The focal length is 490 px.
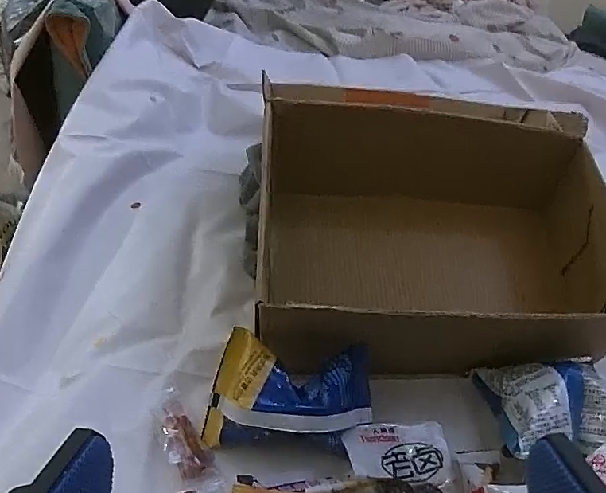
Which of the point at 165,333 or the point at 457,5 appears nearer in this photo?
the point at 165,333

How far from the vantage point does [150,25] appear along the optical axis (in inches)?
25.11

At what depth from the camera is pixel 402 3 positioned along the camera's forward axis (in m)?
1.485

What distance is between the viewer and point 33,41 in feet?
1.700

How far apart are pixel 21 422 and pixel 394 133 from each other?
0.353 m

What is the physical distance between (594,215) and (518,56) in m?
0.831

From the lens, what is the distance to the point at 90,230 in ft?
1.404

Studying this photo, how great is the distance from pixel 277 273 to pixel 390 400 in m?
0.136

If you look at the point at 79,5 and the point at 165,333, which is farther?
the point at 79,5

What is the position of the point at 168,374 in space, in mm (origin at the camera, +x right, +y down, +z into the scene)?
(-92, 85, 316)

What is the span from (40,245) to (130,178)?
0.132 meters

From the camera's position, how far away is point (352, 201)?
17.29 inches

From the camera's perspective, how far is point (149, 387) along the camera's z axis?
12.02 inches

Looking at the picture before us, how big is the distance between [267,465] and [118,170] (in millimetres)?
340

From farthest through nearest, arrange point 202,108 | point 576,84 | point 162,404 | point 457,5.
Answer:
point 457,5 → point 576,84 → point 202,108 → point 162,404

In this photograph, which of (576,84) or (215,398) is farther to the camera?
(576,84)

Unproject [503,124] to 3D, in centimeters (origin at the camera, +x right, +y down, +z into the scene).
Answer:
(16.3, -10.3, 37.2)

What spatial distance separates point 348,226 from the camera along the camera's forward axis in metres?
0.420

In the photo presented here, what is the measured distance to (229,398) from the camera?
0.262 m

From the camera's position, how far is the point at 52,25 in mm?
509

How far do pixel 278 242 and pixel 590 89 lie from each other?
30.51 inches

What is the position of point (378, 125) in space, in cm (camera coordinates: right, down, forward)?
(5.9, -9.7, 37.8)

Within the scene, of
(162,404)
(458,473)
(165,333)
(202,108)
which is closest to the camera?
(458,473)
